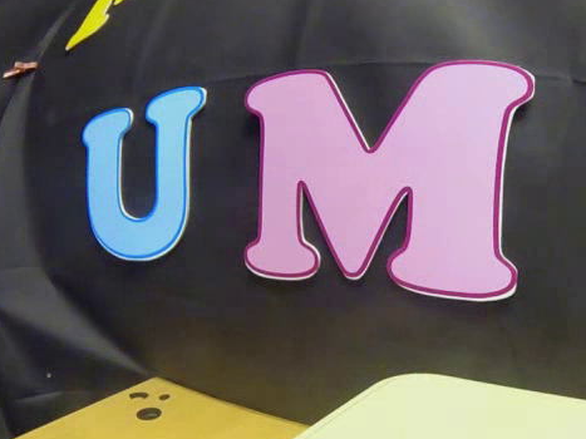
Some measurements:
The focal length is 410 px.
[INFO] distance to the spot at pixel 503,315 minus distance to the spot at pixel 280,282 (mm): -153
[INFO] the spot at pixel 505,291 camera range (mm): 375
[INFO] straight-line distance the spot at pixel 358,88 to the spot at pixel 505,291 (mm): 313
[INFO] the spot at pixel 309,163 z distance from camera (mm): 484
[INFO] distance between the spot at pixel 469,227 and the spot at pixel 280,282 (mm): 262
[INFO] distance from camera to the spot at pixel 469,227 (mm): 389
